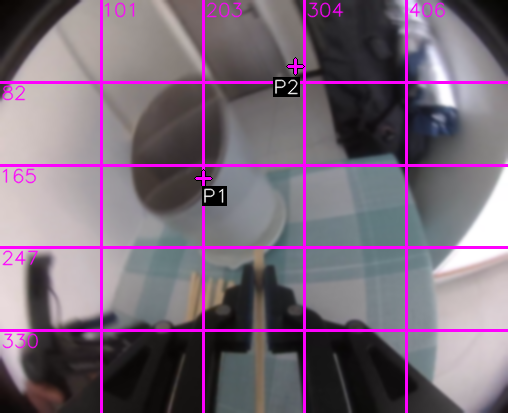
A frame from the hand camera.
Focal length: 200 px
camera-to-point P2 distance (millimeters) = 1654
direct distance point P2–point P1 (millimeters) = 2311
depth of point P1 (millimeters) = 124
